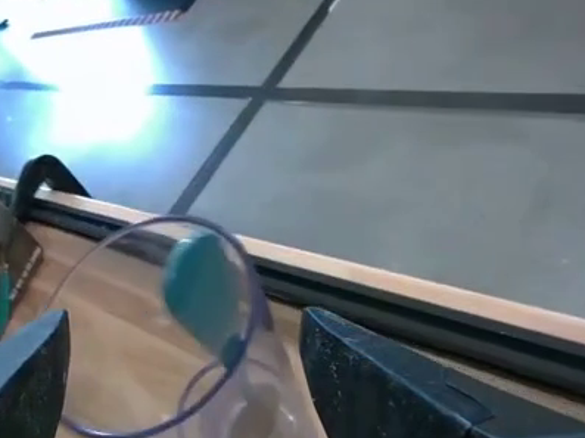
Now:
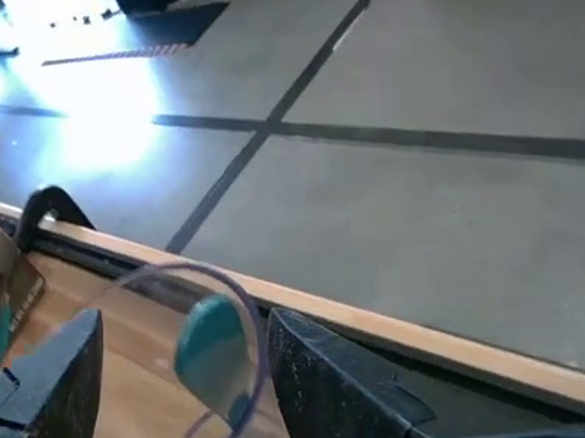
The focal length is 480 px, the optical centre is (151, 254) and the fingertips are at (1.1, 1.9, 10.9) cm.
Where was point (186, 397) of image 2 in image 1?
[187, 356]
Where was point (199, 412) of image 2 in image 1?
[199, 366]
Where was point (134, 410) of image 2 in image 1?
[136, 370]
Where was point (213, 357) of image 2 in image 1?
[203, 302]
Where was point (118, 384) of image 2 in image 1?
[120, 345]
